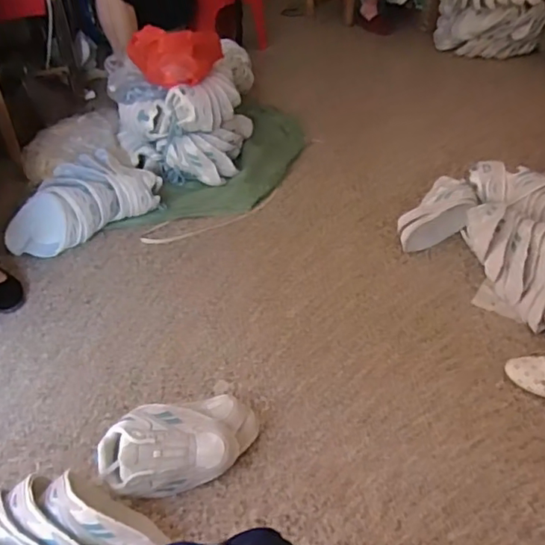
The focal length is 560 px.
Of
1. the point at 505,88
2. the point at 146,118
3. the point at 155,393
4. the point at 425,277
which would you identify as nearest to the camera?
the point at 155,393

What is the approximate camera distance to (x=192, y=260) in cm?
138.9

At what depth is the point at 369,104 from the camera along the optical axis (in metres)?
2.11

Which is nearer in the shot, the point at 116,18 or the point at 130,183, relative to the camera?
the point at 130,183

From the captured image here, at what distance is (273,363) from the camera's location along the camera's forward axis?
3.786 ft

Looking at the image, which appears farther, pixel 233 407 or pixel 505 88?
pixel 505 88

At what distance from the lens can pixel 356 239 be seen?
4.842 feet

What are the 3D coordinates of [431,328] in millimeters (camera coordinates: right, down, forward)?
(347, 123, 1219)

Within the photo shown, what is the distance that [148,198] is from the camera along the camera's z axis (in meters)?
1.46

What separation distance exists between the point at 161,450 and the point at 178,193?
0.87 m

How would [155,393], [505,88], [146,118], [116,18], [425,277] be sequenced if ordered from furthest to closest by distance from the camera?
[505,88]
[116,18]
[146,118]
[425,277]
[155,393]

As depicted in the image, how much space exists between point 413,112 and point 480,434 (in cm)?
138.2

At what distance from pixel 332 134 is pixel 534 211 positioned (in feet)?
2.61

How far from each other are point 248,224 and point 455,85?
124.0 centimetres

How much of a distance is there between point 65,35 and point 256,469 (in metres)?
1.61

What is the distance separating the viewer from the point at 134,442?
88.8cm

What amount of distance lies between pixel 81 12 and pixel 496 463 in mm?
1879

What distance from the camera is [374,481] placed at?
0.95 metres

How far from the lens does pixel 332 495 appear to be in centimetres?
93.8

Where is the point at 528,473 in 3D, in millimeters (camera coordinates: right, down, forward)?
(442, 347, 960)

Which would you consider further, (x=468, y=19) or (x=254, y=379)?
(x=468, y=19)

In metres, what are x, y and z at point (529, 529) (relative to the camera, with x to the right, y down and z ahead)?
(0.410, 0.410, 0.888)

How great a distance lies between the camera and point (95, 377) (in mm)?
1126
